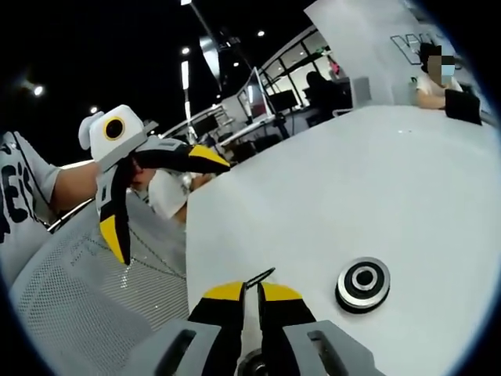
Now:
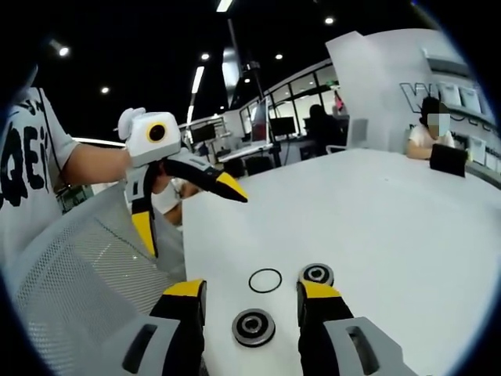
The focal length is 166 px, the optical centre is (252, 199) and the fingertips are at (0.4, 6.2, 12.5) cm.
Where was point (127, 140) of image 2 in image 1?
[90, 148]
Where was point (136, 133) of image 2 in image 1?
[94, 137]
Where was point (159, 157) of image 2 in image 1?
[125, 152]
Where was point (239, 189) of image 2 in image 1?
[217, 158]
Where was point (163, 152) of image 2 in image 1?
[128, 146]
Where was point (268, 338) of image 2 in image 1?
out of view
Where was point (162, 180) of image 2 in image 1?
[143, 177]
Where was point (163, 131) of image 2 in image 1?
[121, 125]
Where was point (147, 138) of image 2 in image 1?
[106, 137]
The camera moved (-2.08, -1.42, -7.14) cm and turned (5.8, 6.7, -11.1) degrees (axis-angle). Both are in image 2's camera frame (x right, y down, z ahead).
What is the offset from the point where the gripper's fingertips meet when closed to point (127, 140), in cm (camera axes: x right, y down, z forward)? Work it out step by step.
Match in image 1: (90, 148)
Lens distortion: too large to triangulate
Depth by eye ≈ 16.7 cm
Right of the camera ≈ -16.9 cm
Down from the camera ≈ -7.9 cm
From the fingertips = (right, down, depth) − fingertips = (-16.9, -7.9, 16.7) − (0.4, 6.2, 12.5) = (-17.3, -14.1, 4.2) cm
Would closing now pinch that exact spot? no
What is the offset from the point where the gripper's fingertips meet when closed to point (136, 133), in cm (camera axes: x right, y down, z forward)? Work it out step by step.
Match in image 1: (94, 137)
Lens distortion: too large to triangulate
Depth by eye ≈ 15.5 cm
Right of the camera ≈ -14.1 cm
Down from the camera ≈ -8.0 cm
From the fingertips = (right, down, depth) − fingertips = (-14.1, -8.0, 15.5) − (0.4, 6.2, 12.5) = (-14.5, -14.2, 3.0) cm
Would closing now pinch that exact spot? no
